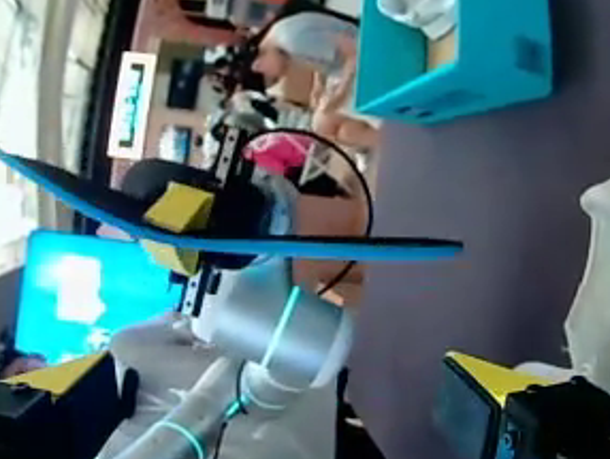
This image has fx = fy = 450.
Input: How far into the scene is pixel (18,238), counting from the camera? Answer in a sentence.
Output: The distance from the camera to pixel (18,238) is 5.67 m.
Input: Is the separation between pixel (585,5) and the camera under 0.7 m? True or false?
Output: True.
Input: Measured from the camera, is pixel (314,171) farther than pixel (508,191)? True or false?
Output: True.
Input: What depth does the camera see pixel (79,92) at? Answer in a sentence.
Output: Looking through the camera, pixel (79,92) is about 6.25 m away.
